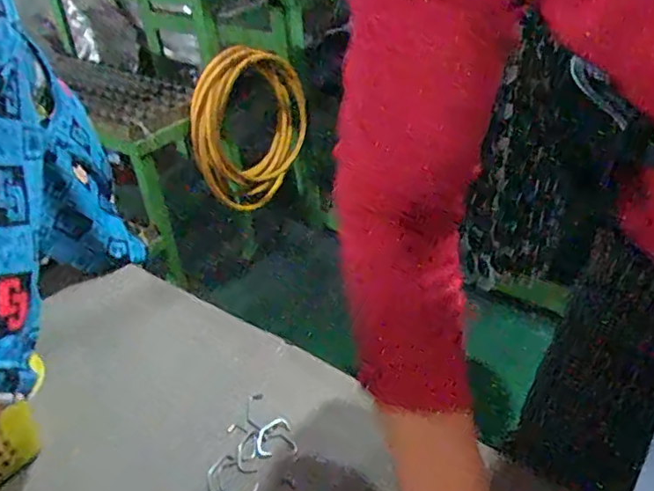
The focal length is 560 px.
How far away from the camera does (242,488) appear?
1.364ft

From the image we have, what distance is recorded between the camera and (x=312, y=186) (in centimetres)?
168.6

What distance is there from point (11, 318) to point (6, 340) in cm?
1.3

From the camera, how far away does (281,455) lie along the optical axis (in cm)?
43.6

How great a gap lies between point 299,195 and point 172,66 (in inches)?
33.38

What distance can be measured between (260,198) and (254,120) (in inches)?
8.77

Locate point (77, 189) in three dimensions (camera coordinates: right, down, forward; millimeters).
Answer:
(-269, -60, 609)

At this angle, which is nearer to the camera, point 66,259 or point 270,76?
point 66,259

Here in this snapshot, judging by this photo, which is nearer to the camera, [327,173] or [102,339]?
[102,339]

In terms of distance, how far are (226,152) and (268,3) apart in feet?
1.270

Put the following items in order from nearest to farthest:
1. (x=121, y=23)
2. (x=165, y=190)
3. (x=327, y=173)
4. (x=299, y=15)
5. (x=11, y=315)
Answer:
(x=11, y=315) → (x=165, y=190) → (x=299, y=15) → (x=327, y=173) → (x=121, y=23)

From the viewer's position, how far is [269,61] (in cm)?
144.6

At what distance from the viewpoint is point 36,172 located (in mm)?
366

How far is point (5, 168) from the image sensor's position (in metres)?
0.332

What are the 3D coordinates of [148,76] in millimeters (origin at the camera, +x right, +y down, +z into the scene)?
(-633, -598, 1989)

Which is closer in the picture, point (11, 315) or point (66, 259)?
point (11, 315)

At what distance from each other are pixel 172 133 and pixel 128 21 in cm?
154.6

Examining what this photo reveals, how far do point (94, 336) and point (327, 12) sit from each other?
4.071ft

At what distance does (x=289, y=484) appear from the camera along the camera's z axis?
1.364ft

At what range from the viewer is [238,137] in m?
1.441

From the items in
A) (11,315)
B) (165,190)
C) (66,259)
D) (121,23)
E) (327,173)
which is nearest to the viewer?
(11,315)

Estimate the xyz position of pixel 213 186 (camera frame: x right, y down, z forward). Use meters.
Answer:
(-0.293, -0.151, 1.444)

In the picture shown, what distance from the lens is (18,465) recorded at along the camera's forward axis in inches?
17.12
